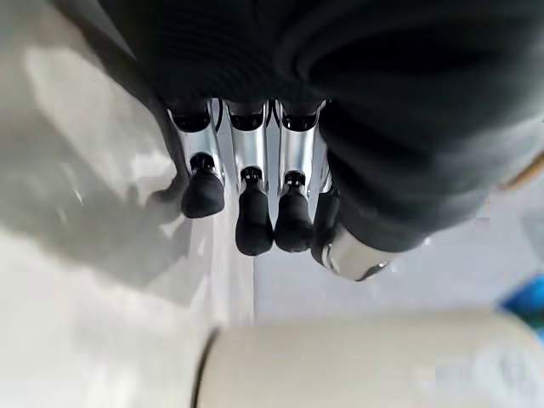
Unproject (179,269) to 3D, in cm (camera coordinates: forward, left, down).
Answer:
(12.5, 4.6, 2.3)

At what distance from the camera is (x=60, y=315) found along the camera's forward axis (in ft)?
0.196

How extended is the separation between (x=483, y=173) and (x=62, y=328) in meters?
0.099

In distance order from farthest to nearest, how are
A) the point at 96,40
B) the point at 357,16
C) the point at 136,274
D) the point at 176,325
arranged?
the point at 176,325, the point at 136,274, the point at 96,40, the point at 357,16

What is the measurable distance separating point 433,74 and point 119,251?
0.089m

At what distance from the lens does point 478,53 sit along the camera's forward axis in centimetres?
4.2

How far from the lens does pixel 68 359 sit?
0.205ft

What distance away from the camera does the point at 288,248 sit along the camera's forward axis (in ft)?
0.390

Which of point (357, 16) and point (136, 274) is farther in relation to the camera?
point (136, 274)

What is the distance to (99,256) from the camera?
72 mm

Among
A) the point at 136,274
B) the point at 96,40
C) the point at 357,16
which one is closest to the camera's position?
the point at 357,16

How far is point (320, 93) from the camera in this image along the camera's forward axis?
0.063 m

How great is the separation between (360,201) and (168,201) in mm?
80

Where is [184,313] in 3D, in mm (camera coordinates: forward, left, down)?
(131, 45, 45)

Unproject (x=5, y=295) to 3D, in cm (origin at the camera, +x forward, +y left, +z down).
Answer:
(4.7, 4.9, 1.3)

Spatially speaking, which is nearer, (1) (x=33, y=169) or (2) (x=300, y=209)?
(1) (x=33, y=169)

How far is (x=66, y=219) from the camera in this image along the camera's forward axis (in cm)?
6.1

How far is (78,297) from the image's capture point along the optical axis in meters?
0.065

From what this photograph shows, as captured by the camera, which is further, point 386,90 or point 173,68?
point 173,68

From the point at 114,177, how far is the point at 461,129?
0.283ft

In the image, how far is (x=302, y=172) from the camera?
5.49 inches

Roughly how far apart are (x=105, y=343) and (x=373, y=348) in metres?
0.152

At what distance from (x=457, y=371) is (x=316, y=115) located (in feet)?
0.567
